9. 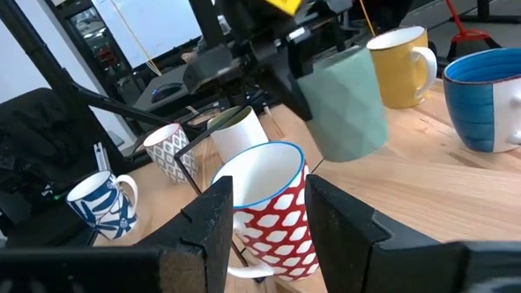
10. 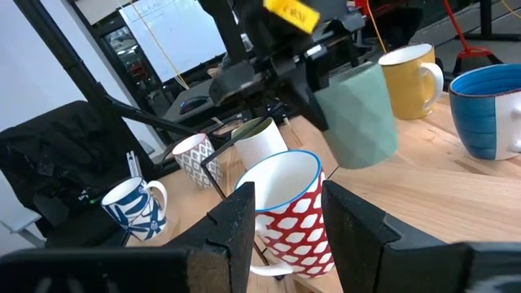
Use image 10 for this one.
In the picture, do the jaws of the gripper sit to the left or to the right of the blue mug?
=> left
